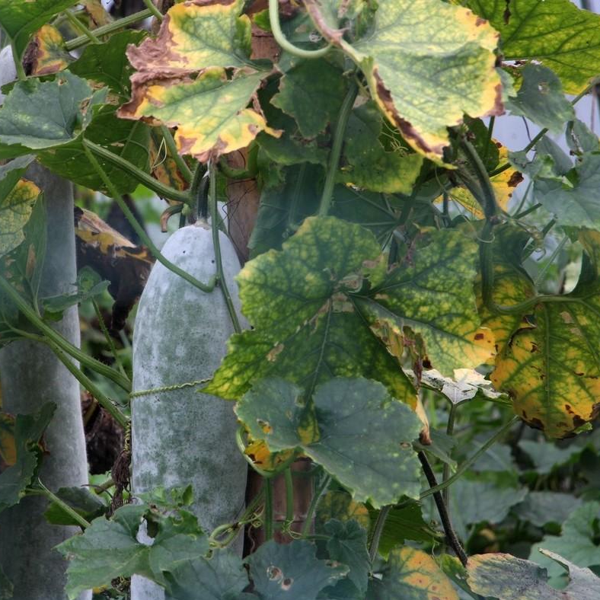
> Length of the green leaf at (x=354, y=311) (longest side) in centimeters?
Approximately 32 centimeters
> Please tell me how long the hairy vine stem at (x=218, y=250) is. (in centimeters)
Approximately 25 centimeters
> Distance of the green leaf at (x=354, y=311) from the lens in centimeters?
Approximately 208 centimeters
